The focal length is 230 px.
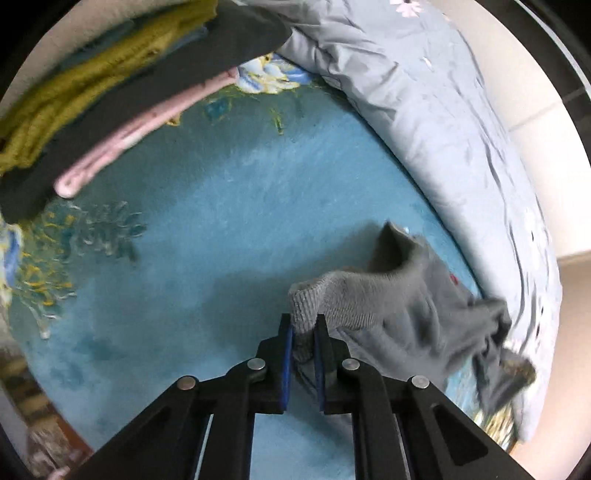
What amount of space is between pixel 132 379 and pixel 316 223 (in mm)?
254

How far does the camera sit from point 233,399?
0.06 metres

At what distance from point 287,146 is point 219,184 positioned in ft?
0.31

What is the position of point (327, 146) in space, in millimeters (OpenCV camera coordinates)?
(39, -143, 270)

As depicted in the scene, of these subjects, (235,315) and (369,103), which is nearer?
(235,315)

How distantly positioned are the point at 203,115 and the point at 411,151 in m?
0.30

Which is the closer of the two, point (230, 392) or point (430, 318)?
point (230, 392)

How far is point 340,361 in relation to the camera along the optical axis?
0.08 metres

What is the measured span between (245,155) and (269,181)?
0.04 meters

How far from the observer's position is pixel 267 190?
0.23 meters

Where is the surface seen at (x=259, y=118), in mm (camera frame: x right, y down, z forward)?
(-47, -172, 245)

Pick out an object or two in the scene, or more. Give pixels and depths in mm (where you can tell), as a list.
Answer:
- pale blue-grey quilt (443, 110): 338 mm
- grey knit garment (399, 302)
- floral blanket (221, 221): 210 mm

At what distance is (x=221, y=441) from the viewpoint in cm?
4.2

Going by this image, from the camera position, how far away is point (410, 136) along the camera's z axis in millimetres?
280

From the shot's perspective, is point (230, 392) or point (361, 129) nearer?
point (230, 392)

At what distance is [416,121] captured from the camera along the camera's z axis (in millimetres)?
277

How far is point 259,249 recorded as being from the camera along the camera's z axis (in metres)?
0.22

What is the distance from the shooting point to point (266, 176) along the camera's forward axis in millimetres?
234
